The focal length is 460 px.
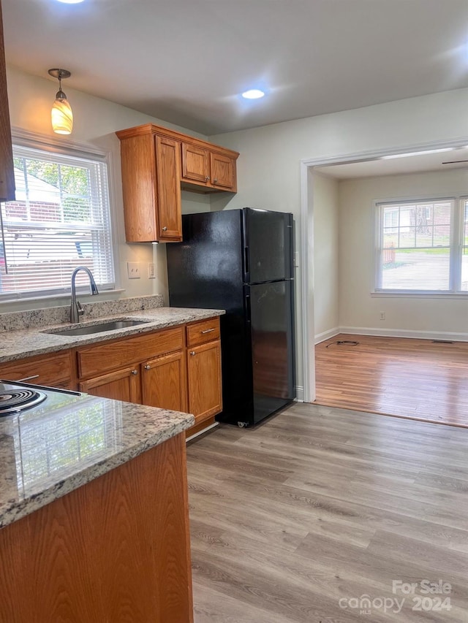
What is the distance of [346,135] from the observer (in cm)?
366

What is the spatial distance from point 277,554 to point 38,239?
2236 mm

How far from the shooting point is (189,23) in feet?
7.23

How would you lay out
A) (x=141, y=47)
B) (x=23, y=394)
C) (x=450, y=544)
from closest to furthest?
(x=23, y=394) → (x=450, y=544) → (x=141, y=47)

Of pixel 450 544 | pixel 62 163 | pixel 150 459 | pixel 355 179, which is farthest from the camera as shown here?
pixel 355 179

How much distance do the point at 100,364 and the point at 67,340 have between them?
252 mm

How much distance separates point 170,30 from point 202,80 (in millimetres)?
648

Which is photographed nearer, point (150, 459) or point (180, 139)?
point (150, 459)

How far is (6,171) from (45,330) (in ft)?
5.70

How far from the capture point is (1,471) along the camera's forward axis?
854 millimetres

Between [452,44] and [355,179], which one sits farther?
[355,179]

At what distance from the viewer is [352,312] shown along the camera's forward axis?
7.34 metres

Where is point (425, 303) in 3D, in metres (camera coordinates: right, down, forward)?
(2.82, -0.12, 6.77)

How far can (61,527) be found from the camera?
0.87 meters

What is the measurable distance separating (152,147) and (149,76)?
0.48m

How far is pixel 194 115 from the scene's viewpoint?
3.64 metres

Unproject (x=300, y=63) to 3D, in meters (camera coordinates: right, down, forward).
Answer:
(0.40, -1.47, 2.71)

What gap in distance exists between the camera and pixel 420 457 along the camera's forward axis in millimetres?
2910

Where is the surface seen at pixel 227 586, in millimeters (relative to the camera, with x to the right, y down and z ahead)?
(-28, 1102, 1837)

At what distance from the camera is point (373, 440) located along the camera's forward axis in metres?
3.19

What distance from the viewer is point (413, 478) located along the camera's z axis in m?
2.65

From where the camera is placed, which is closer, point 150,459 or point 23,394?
point 150,459

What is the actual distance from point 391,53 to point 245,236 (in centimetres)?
142
